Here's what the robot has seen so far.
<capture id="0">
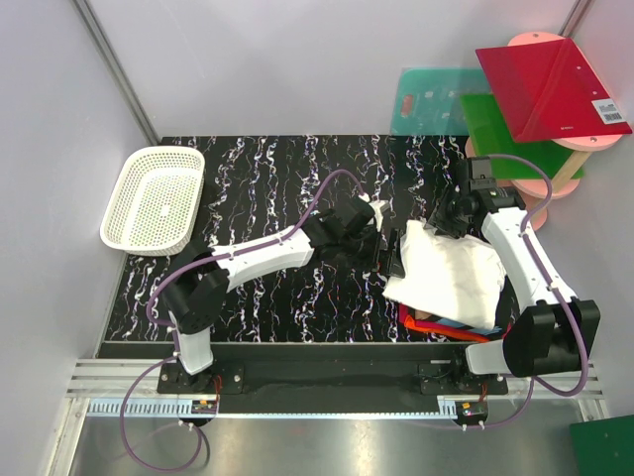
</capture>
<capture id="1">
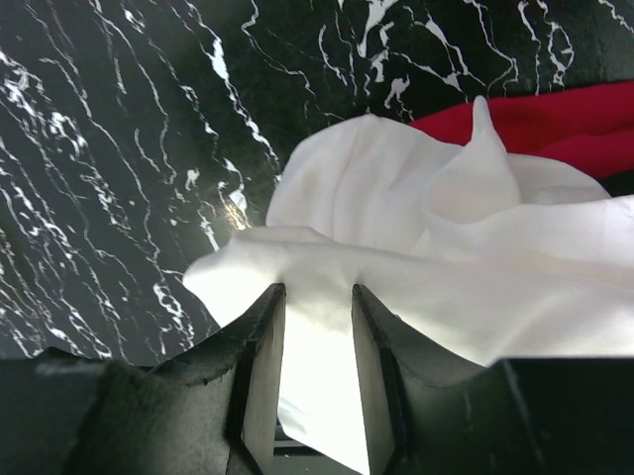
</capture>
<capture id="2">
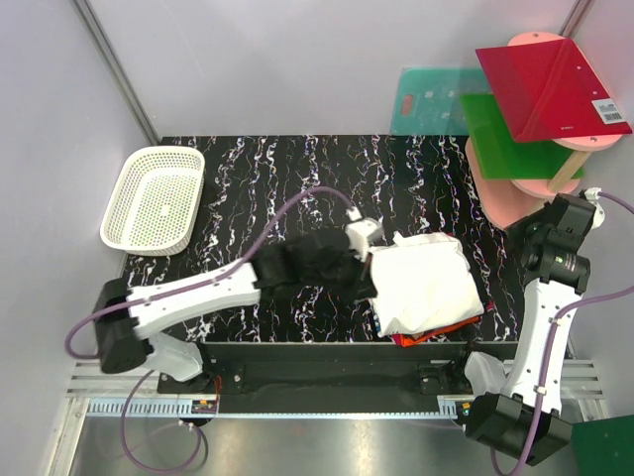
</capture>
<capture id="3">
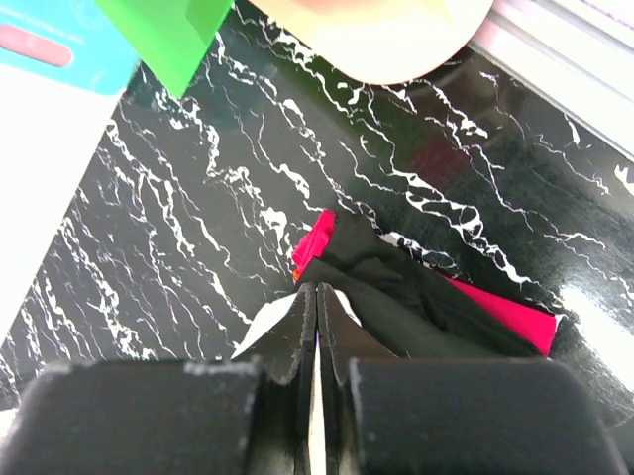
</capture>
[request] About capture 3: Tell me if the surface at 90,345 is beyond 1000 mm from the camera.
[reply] no
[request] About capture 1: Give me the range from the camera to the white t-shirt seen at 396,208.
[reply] The range from the camera to the white t-shirt seen at 396,208 is 182 mm.
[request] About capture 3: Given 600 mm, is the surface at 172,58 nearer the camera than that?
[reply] yes
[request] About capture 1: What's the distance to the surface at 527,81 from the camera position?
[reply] Seen from the camera, the surface at 527,81 lies at a depth of 233 mm.
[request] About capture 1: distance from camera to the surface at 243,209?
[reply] Relative to the camera, the surface at 243,209 sits at a depth of 337 mm.
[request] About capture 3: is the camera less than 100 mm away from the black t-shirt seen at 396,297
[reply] no
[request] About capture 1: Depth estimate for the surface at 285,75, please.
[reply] Measured from the camera, the surface at 285,75 is 280 mm away.
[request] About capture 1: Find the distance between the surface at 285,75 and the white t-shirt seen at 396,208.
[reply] Going straight from the surface at 285,75 to the white t-shirt seen at 396,208 covers 156 mm.
